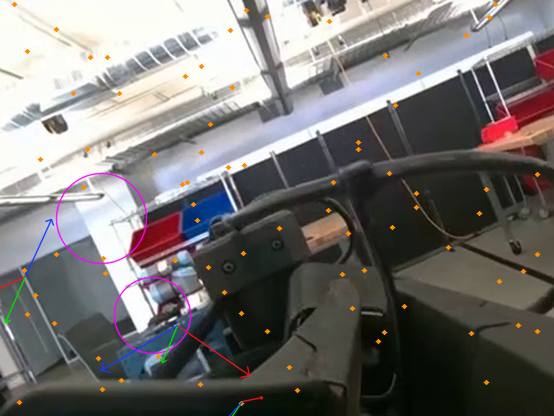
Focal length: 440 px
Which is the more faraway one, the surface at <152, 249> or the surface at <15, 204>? surface at <15, 204>
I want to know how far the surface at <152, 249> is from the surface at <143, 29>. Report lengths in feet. 5.8
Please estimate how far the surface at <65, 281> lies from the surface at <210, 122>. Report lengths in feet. 7.5
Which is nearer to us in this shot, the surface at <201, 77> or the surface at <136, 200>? surface at <201, 77>
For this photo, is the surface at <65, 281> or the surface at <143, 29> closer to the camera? surface at <143, 29>
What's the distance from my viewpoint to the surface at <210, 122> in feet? 16.7
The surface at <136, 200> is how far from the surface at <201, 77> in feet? 5.3
